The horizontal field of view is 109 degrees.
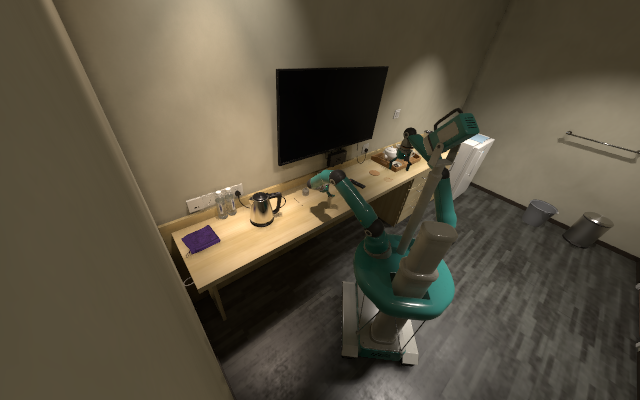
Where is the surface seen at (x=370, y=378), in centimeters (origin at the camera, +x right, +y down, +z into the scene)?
(33.1, 116.9, 151.4)

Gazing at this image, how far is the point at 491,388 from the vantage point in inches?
60.22

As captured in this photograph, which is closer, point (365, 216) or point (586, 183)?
point (365, 216)

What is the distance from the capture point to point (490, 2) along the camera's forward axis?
7.933ft

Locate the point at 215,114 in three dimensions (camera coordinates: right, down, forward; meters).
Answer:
(-0.549, -0.449, 1.215)

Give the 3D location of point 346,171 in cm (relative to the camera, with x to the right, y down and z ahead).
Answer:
(24.6, -26.5, 214.7)

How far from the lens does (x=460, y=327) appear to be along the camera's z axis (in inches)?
72.29

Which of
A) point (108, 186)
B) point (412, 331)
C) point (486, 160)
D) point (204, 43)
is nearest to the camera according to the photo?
point (108, 186)

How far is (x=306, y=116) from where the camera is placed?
4.812ft

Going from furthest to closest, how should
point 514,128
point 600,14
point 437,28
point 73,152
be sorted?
point 514,128
point 600,14
point 437,28
point 73,152

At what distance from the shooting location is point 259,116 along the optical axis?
138.3 cm

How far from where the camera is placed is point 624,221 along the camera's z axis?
257.6 cm

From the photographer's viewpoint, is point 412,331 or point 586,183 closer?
point 412,331

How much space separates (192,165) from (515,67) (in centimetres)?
373.8

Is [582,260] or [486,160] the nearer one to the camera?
[582,260]

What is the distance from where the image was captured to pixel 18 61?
95 millimetres

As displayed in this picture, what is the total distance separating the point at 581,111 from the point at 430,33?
6.666ft

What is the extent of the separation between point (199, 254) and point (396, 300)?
3.478ft

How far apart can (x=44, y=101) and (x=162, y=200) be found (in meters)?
1.370

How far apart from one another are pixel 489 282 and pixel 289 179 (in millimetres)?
2122

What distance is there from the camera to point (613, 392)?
5.161ft

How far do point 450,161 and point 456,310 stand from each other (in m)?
1.553

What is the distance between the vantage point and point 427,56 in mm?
2180
